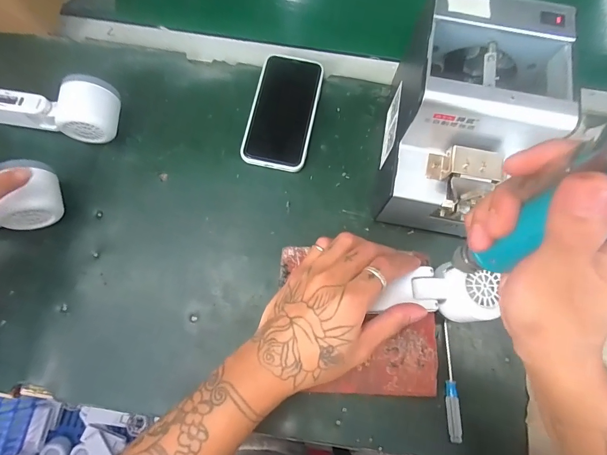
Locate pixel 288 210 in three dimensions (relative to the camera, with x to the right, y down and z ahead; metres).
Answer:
(-0.017, -0.019, 0.409)

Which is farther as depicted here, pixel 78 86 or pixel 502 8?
pixel 78 86

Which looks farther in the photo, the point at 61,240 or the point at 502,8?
the point at 61,240

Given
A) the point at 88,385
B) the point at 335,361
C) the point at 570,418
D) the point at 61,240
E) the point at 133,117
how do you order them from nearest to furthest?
1. the point at 570,418
2. the point at 335,361
3. the point at 88,385
4. the point at 61,240
5. the point at 133,117

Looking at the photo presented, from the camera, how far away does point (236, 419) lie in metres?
0.271

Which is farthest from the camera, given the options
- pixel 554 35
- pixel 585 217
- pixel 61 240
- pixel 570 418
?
pixel 61 240

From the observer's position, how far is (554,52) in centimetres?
32.0

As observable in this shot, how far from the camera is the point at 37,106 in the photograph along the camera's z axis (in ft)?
1.270

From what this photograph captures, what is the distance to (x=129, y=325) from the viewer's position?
366mm

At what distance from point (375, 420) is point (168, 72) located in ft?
1.491

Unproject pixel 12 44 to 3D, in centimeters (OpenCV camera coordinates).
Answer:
(-35.6, -22.4, 44.6)

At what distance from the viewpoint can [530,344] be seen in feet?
0.678

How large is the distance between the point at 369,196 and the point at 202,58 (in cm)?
27.5

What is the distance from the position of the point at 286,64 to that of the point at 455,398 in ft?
1.345

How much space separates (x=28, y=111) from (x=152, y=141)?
0.410 ft

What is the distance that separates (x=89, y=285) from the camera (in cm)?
37.3

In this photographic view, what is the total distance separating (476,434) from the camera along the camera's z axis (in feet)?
1.163

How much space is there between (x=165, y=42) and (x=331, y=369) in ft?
1.500

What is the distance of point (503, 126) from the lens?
30.1 cm

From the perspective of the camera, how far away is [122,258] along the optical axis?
391 millimetres

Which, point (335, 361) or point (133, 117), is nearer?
point (335, 361)

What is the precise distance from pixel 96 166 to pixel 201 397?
286 mm

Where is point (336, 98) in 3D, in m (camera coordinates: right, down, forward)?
(0.040, -0.158, 0.446)
